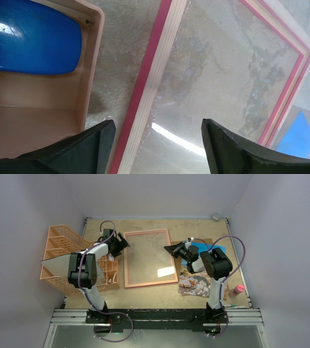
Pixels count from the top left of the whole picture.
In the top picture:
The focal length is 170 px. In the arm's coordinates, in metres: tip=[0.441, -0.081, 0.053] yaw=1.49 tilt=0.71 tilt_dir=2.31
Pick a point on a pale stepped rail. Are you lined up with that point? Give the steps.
Pale stepped rail: pixel (149, 77)
Where the gripper would land if lowered vertically: (141, 107)
Offset right in the picture: about 0.010 m
Offset up in the picture: about 0.032 m
Picture right, in the arm's axes = (cos(yaw), sin(yaw)) = (cos(1.49), sin(1.49)) = (0.081, 0.997)
Picture up, in the arm's axes = (-sin(yaw), cos(yaw)) = (-0.997, 0.081)
Move = offset right * picture right + offset up * picture up = 0.010 * (0.081, 0.997) + 0.032 * (-0.997, 0.081) = (-0.031, 0.013) m
Goal = tip + move = (0.441, -0.081) + (-0.031, 0.013) = (0.410, -0.068) m
Length of the move = sqrt((-0.031)^2 + 0.013^2) = 0.034 m
Lined up (within 0.02 m)? 0.034 >= 0.02, so no
